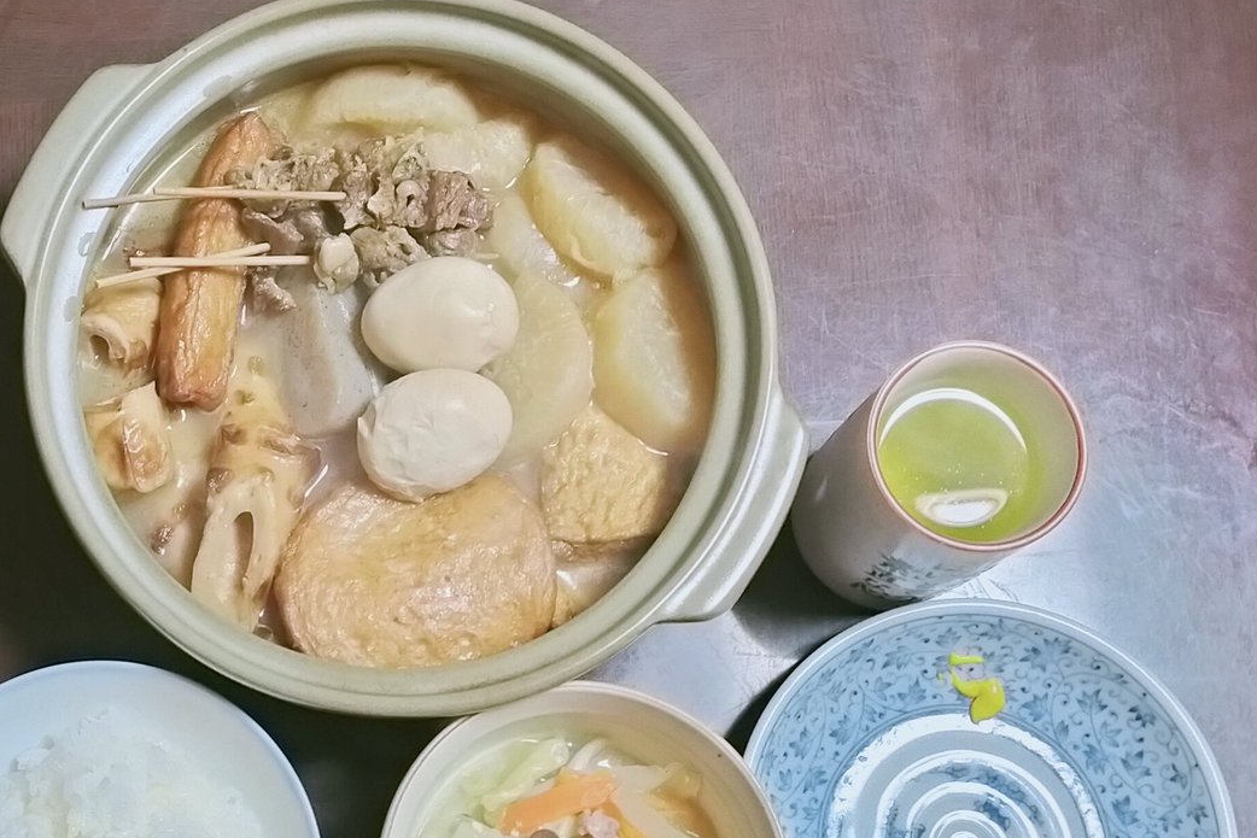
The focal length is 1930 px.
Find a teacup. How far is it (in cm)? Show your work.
Location: (928, 485)
Edges: (808, 566), (1060, 388)
Span in the image = √((1060 - 808)² + (566 - 388)²) = 309 px
Actual span ≈ 10.1 cm
Distance = focal length × actual span / span in the image = 1930 × 10.1 / 309 = 63.1 cm
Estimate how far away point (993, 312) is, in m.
0.706
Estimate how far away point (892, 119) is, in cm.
71.4
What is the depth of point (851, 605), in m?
0.681
